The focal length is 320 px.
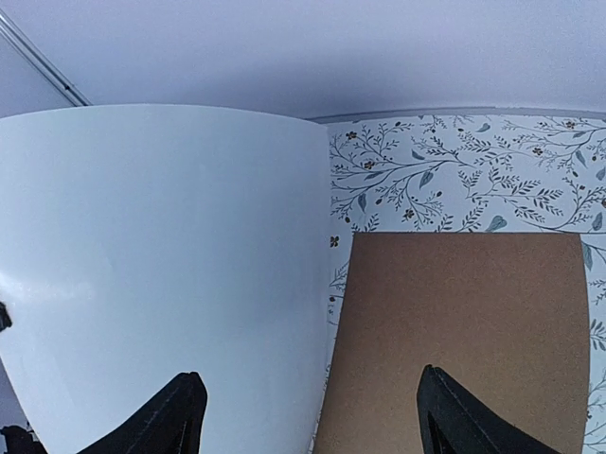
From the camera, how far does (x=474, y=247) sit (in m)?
0.353

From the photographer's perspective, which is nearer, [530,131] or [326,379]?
[326,379]

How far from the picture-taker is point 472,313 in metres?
0.318

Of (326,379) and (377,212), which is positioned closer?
(326,379)

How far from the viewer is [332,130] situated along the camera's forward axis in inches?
21.28

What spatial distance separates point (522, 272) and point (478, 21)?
13.05 inches

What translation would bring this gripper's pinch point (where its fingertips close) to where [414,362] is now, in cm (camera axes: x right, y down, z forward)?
(11.8, 9.8, 22.5)

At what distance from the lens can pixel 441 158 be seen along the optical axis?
43.1 centimetres

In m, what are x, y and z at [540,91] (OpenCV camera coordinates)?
(0.370, -0.211, 0.384)

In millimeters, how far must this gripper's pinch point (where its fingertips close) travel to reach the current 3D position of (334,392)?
280

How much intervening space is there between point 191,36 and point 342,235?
1.364 feet

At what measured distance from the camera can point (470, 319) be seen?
12.46 inches

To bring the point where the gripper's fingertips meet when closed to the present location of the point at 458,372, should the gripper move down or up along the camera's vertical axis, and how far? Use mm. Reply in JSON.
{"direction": "down", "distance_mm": 105}

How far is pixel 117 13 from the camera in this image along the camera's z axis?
423mm

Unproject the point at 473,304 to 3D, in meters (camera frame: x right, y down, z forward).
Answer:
(0.190, 0.089, 0.323)

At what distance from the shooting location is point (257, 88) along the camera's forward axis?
0.550 meters

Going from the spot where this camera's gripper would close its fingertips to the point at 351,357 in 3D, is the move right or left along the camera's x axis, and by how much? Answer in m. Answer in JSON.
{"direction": "right", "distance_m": 0.052}

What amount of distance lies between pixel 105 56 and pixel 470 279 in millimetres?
757

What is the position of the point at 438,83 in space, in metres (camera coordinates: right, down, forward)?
(0.210, -0.223, 0.445)

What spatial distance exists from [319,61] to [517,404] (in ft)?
1.759

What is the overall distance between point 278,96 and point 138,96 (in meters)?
0.336

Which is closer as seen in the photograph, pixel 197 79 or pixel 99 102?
pixel 197 79

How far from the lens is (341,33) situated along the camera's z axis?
0.414 m

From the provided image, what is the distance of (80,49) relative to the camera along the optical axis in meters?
0.503

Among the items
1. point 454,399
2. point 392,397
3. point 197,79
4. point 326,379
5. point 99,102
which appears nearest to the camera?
point 454,399

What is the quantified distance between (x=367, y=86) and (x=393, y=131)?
0.087 metres

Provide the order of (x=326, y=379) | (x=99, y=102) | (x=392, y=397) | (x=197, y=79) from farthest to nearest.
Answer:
(x=99, y=102) > (x=197, y=79) > (x=326, y=379) > (x=392, y=397)
